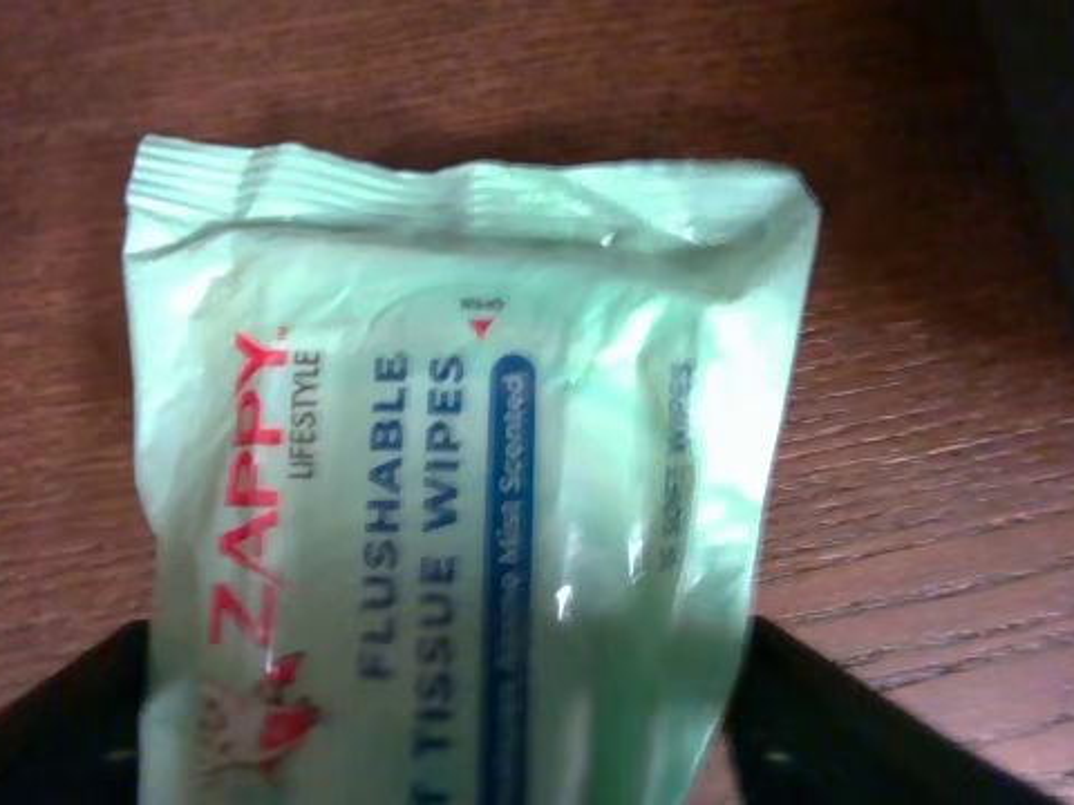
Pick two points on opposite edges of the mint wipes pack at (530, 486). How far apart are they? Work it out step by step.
Actual size ≈ 7.1 cm
Opposite edges: (138, 470), (764, 497)
Apparent size = √((764 − 138)² + (497 − 470)²) = 627 px
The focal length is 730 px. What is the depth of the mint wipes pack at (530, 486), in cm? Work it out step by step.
Distance = focal length × actual size / apparent size = 730 × 7.1 / 627 = 8.3 cm
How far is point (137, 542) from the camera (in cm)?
10.4
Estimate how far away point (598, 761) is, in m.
0.073
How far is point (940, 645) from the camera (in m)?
0.099
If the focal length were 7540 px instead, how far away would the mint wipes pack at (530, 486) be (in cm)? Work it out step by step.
Distance = focal length × actual size / apparent size = 7540 × 7.1 / 627 = 85.4 cm
